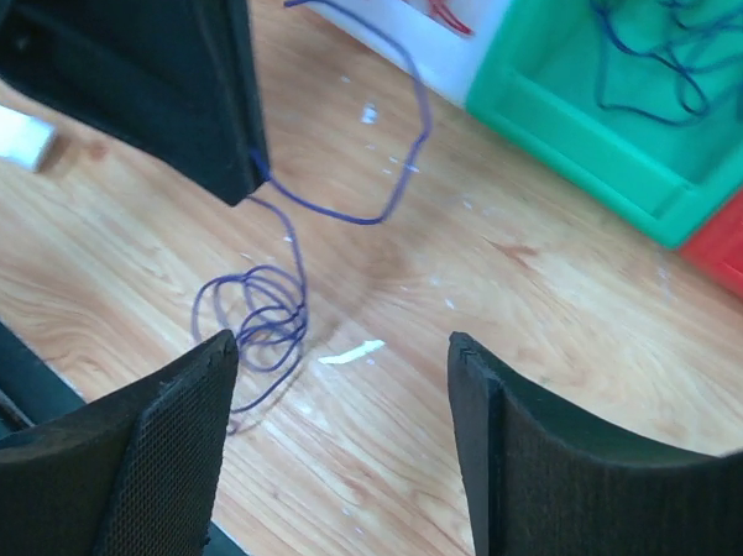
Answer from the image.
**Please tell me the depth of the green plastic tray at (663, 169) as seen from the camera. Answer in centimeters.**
22.9 cm.

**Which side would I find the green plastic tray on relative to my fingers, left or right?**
Right.

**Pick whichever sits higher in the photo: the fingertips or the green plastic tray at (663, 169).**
The green plastic tray at (663, 169).

